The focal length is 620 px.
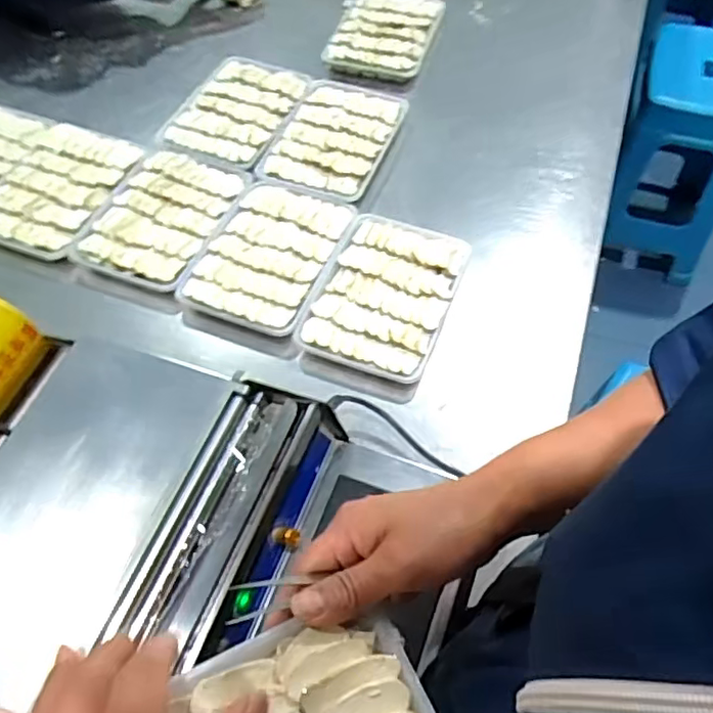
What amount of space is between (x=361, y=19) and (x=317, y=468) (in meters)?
0.845

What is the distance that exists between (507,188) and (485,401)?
1.189 ft

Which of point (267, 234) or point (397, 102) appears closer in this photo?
point (267, 234)

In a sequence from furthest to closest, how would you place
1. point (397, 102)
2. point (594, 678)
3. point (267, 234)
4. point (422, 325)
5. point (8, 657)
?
point (397, 102) > point (267, 234) > point (422, 325) > point (8, 657) > point (594, 678)

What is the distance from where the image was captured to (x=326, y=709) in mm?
290

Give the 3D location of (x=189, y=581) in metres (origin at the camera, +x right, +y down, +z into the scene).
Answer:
(-0.137, 0.185, 0.494)

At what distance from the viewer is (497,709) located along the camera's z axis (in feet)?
1.011

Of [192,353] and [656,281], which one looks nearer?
[192,353]

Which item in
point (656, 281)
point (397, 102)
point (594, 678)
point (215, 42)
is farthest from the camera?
point (656, 281)

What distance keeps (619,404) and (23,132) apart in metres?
0.951

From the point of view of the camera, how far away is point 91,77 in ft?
3.583

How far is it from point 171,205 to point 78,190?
13.7 cm

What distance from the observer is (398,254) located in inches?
31.49

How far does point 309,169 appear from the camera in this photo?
35.43 inches

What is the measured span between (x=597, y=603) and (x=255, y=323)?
0.600 meters

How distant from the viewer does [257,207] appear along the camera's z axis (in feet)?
2.810

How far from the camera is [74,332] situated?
2.666 ft

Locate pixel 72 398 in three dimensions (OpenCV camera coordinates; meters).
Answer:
(-0.280, 0.042, 0.612)

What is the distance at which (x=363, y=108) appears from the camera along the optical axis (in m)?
0.970

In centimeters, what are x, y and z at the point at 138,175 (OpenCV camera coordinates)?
(-30.1, -24.8, 89.0)

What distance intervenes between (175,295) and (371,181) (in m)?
0.311

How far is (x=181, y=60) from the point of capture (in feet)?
3.499

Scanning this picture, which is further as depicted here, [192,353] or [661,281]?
[661,281]
